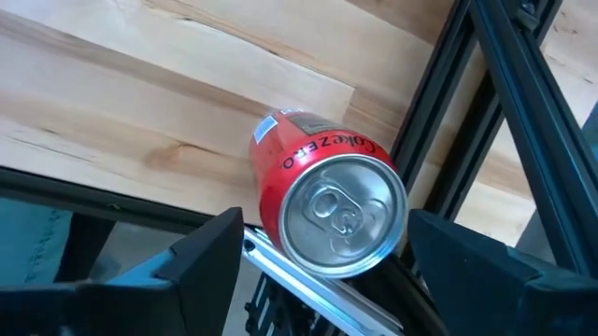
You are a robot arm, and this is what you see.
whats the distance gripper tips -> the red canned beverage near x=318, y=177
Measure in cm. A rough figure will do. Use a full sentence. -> Right now, the red canned beverage near x=318, y=177 is 2 cm from the gripper tips.
